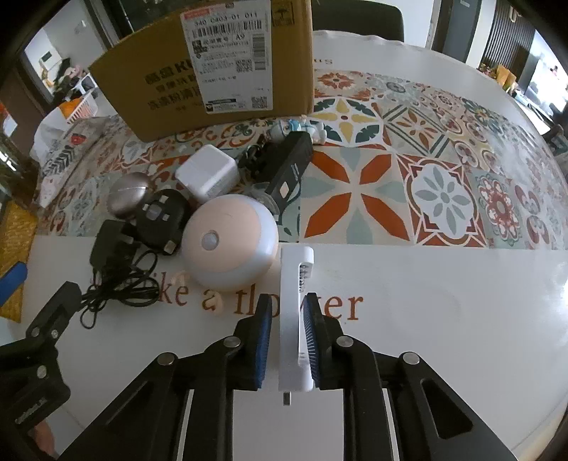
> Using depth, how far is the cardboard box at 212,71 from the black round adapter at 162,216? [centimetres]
14.4 cm
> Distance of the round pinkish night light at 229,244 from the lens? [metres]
0.133 m
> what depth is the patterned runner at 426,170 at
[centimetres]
17.8 cm
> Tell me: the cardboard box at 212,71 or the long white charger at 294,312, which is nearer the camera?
the long white charger
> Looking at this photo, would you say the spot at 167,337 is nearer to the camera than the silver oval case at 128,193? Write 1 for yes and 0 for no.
1
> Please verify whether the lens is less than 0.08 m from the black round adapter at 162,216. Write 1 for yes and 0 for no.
0
